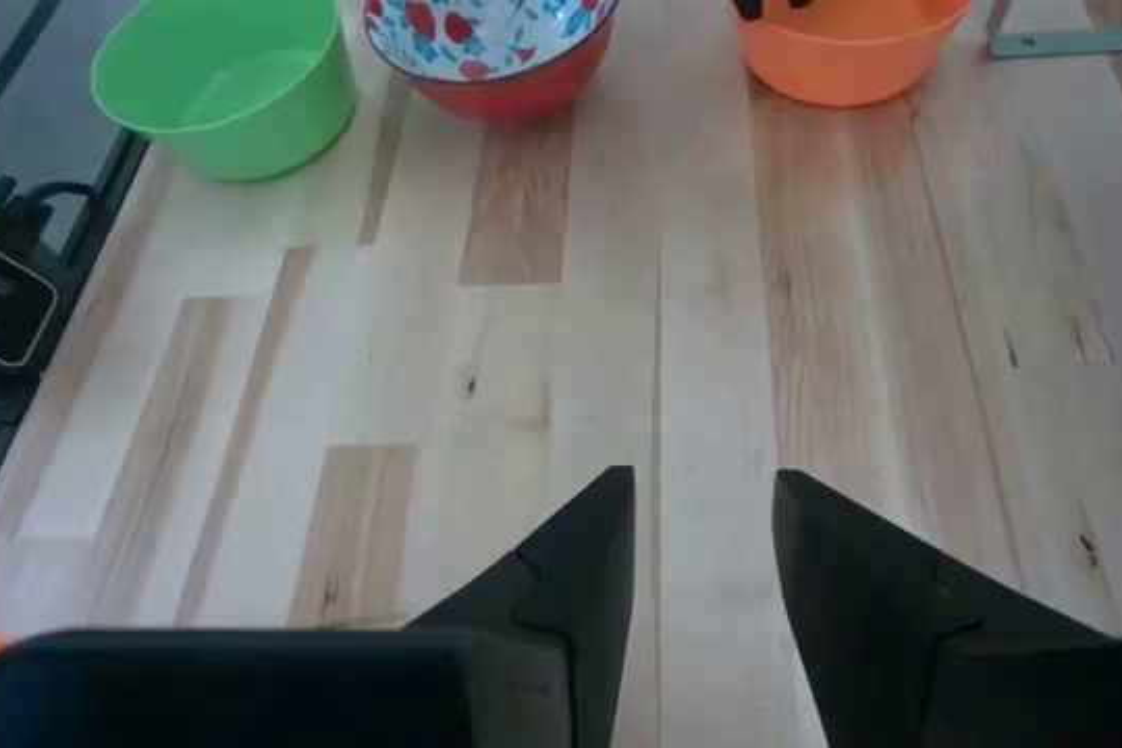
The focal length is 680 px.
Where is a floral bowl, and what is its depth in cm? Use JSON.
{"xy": [497, 55], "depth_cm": 35.5}
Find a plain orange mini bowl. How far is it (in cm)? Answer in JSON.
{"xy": [838, 52], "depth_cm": 29.3}
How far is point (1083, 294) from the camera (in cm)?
27.0
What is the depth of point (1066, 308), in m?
0.27
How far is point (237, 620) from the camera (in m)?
0.24
